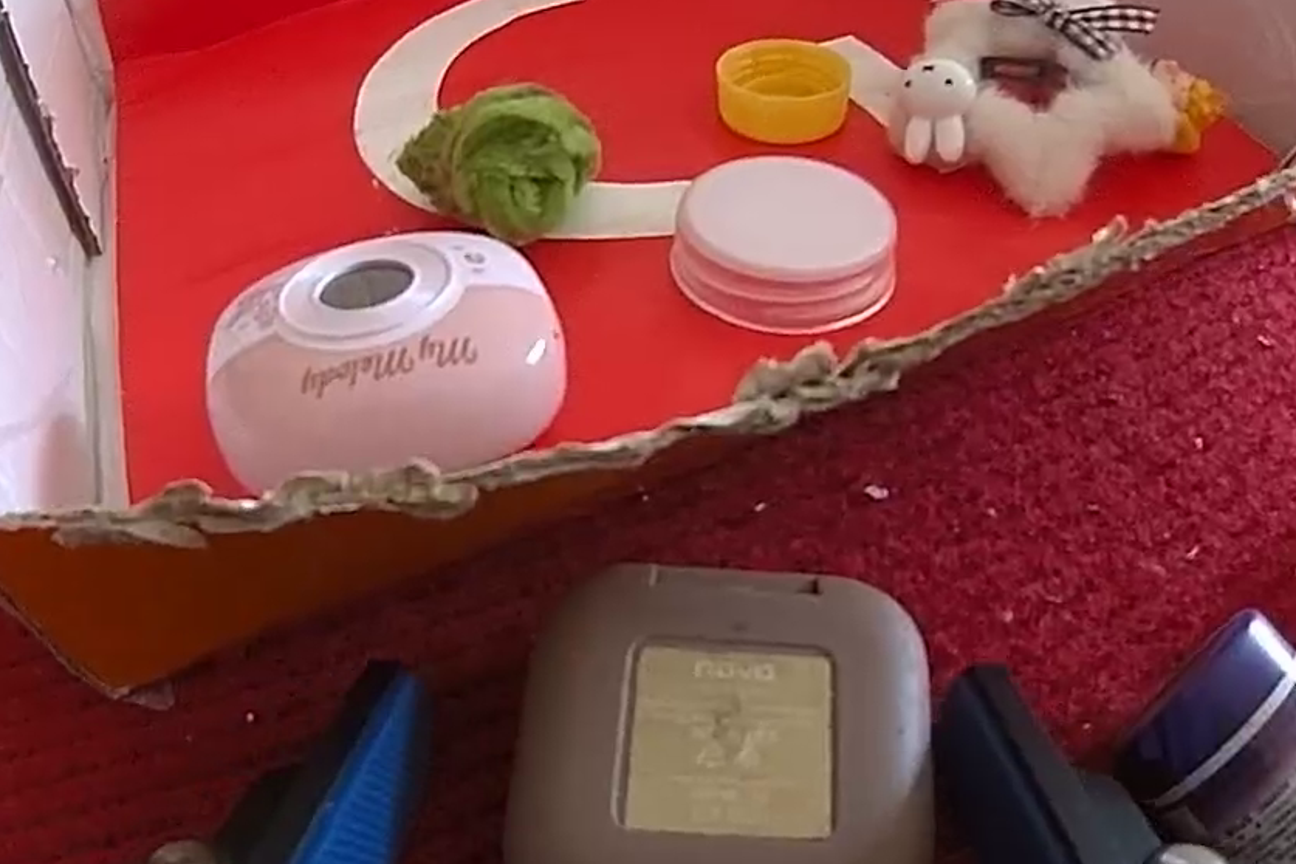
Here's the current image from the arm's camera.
- If the picture were mirrored horizontally, on which side of the green fuzzy ball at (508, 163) would the yellow cap at (782, 93) show up, right or left?
= left
- Along the image's horizontal, which way should someone push the green fuzzy ball to move it toward the white plush toy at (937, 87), right or left?
= right
